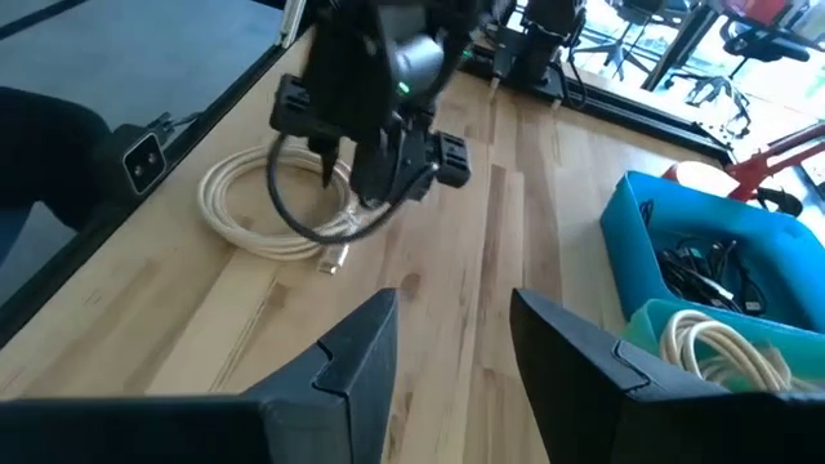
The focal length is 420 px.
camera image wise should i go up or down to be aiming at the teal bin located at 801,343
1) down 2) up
1) down
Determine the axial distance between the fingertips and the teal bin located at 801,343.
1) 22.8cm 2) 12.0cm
1) 22.8cm
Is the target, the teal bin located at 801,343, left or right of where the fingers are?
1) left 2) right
2) right
